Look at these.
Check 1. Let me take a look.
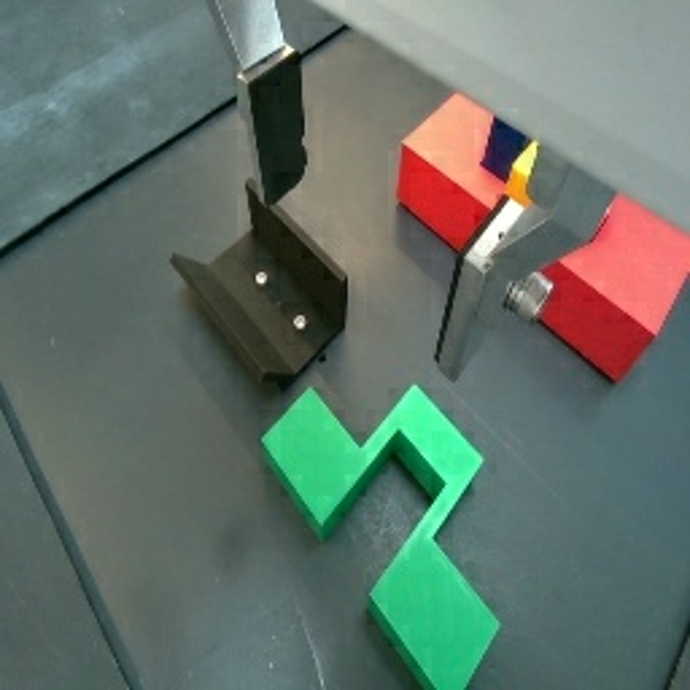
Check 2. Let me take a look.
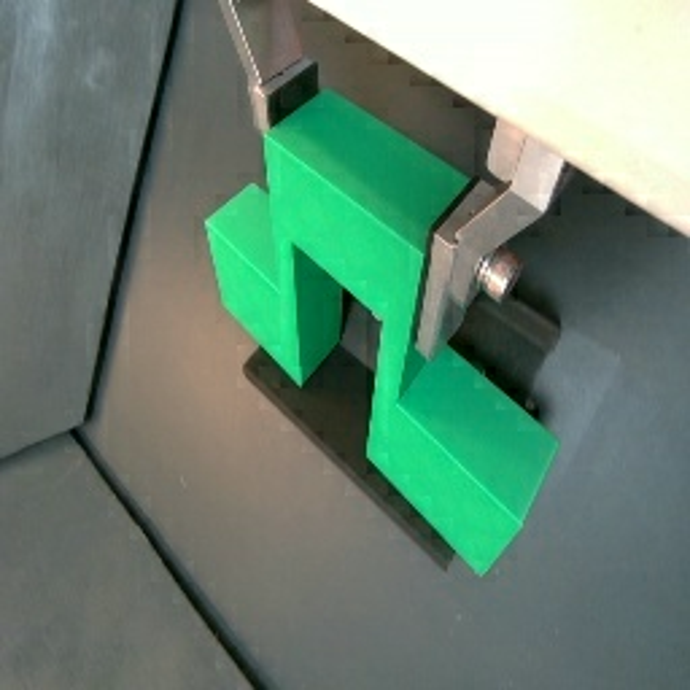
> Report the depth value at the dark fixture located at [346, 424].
Approximately 20.0 cm.
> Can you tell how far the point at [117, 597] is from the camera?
Approximately 29.0 cm.
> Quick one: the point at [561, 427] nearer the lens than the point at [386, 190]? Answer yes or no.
No.
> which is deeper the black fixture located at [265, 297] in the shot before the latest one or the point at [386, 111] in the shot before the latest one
The point at [386, 111] in the shot before the latest one.
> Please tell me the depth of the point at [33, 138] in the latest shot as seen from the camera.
Approximately 26.9 cm.
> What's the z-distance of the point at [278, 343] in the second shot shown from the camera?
Approximately 20.1 cm.
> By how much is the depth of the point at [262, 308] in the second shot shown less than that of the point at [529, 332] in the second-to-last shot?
16.0 cm.
